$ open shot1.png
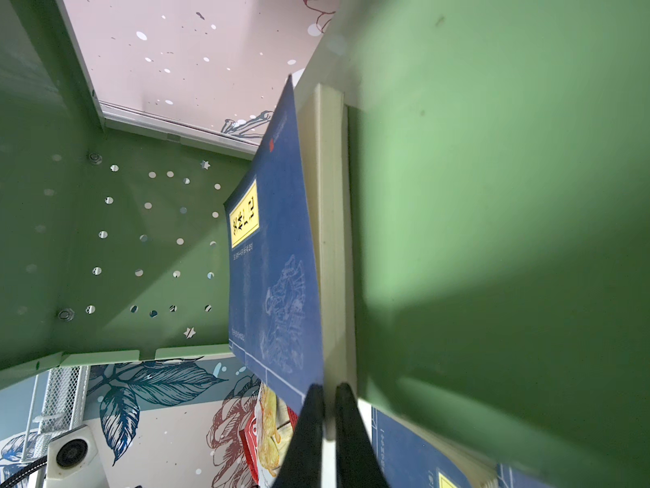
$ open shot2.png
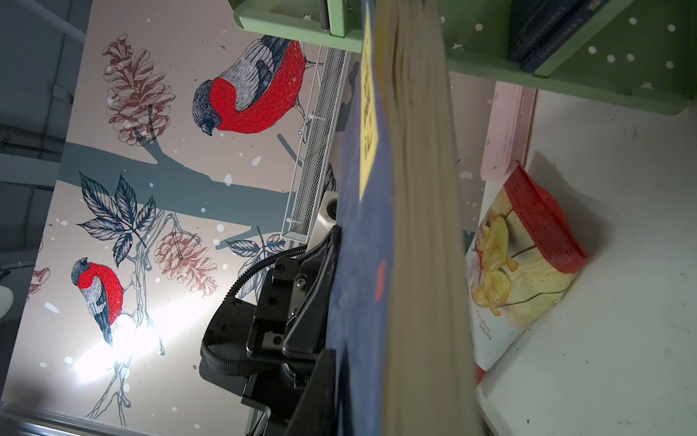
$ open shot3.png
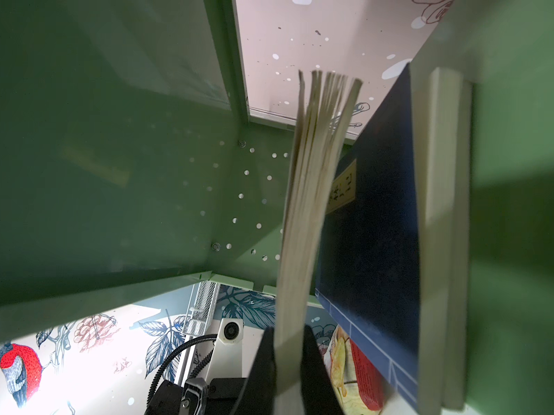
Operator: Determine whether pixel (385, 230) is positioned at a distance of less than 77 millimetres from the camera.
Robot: No.
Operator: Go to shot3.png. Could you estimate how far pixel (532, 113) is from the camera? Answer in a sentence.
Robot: Pixel (532, 113) sits 75 millimetres from the camera.
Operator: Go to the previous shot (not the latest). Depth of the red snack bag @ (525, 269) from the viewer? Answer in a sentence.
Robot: Relative to the camera, the red snack bag @ (525, 269) sits at a depth of 283 millimetres.
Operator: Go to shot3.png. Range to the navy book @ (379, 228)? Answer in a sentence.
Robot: The z-distance from the camera to the navy book @ (379, 228) is 125 millimetres.
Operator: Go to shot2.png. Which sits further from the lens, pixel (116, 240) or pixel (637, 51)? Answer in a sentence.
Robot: Of the two, pixel (637, 51) and pixel (116, 240), the farther is pixel (116, 240).
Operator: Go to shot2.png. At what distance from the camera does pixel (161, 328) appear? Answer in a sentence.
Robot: The estimated depth of pixel (161, 328) from the camera is 625 millimetres.
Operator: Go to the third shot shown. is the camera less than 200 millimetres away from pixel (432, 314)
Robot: Yes.
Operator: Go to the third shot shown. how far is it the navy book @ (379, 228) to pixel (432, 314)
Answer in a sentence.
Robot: A string stretched from the navy book @ (379, 228) to pixel (432, 314) would measure 48 millimetres.
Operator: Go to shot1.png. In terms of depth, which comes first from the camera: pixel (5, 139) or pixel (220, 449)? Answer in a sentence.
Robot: Weighing pixel (5, 139) against pixel (220, 449) for camera distance, the nearer is pixel (5, 139).
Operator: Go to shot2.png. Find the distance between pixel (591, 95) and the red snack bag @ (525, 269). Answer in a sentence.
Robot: Between pixel (591, 95) and the red snack bag @ (525, 269), the distance is 164 millimetres.
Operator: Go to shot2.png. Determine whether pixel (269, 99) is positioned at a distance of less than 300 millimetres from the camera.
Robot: No.
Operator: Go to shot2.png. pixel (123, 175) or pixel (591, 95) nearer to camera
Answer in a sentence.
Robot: Of pixel (123, 175) and pixel (591, 95), the camera is closer to pixel (591, 95).
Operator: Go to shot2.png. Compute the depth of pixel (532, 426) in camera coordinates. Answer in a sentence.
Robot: Seen from the camera, pixel (532, 426) lies at a depth of 297 millimetres.
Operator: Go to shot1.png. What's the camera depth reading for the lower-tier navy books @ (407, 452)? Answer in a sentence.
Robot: The camera's distance to the lower-tier navy books @ (407, 452) comes out to 233 millimetres.
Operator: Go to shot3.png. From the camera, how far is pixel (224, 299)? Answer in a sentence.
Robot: Pixel (224, 299) sits 660 millimetres from the camera.
